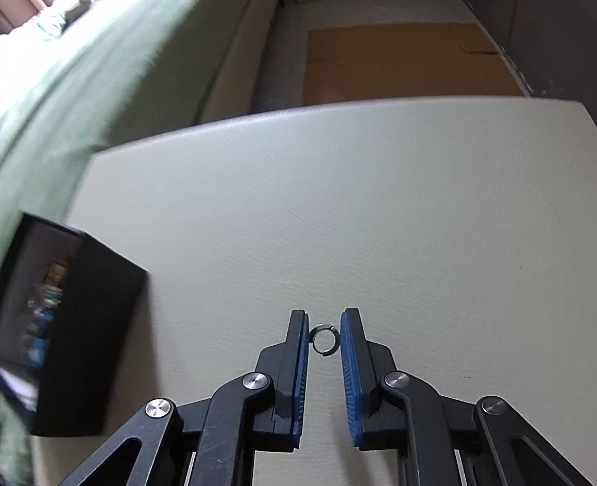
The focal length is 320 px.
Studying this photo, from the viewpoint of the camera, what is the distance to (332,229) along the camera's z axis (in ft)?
0.56

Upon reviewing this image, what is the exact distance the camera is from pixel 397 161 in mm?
176

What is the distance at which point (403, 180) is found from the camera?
0.17 metres

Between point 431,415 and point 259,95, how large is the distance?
39.58 inches

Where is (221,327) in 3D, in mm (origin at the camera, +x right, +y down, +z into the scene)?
(-41, 45, 162)

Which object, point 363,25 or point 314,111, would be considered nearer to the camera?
point 314,111

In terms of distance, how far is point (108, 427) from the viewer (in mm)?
151

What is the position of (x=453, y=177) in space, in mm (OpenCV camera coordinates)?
(87, -37, 162)

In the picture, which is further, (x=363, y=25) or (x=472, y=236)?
(x=363, y=25)

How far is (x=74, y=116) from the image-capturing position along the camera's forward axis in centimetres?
34.2

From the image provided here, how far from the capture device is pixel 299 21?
1.10m

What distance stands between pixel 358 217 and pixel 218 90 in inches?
21.68

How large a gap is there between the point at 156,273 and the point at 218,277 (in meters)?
0.05

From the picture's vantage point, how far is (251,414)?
7.0 cm

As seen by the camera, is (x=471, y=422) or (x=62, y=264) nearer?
(x=471, y=422)

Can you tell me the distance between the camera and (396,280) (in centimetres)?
14.9

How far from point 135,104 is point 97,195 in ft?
0.60

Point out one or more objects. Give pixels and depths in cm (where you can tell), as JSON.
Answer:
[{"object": "cream-white tabletop", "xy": [369, 204], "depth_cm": 16.9}, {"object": "small silver ring", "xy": [325, 339]}]
